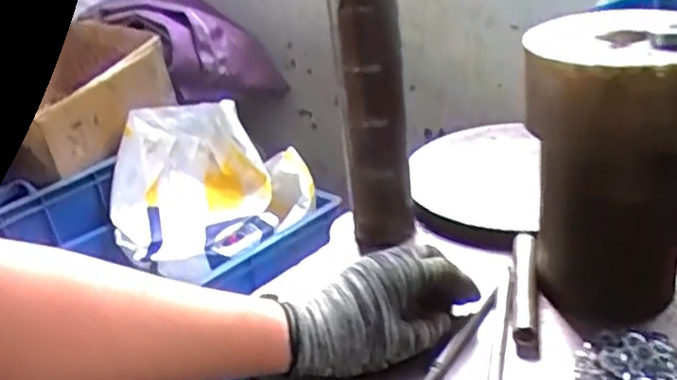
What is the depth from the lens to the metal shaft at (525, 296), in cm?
61.0
